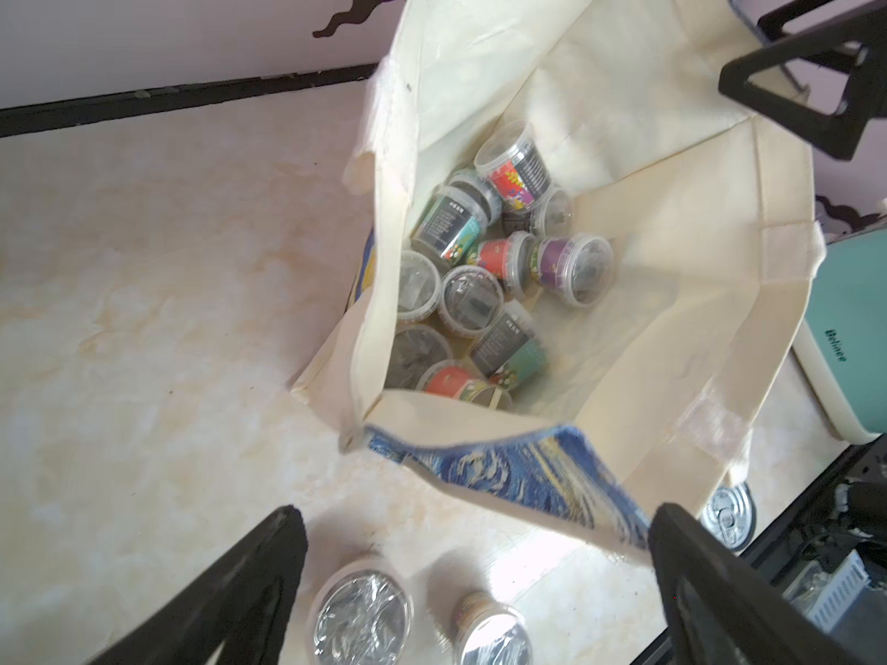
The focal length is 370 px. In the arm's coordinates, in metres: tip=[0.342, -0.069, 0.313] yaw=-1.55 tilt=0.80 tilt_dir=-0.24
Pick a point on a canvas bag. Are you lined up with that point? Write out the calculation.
Canvas bag: at (688, 178)
Going straight down, the gripper lands at: (396, 464)
Offset right in the picture ≈ 0.220 m
Offset up in the picture ≈ 0.219 m
Picture right, in the arm's axes = (cos(yaw), sin(yaw)) = (cos(-1.55), sin(-1.55)) = (0.021, -1.000)
Picture up, in the arm's axes = (-sin(yaw), cos(yaw)) = (1.000, 0.021)
Move = offset right × picture right + offset up × picture up = 0.220 × (0.021, -1.000) + 0.219 × (1.000, 0.021) = (0.224, -0.215) m
Target = tip + move = (0.342, -0.069) + (0.224, -0.215) = (0.566, -0.284) m
Length of the move = √(0.224² + (-0.215)²) = 0.310 m
Lined up (within 0.02 m)? 0.310 ≥ 0.02, so no
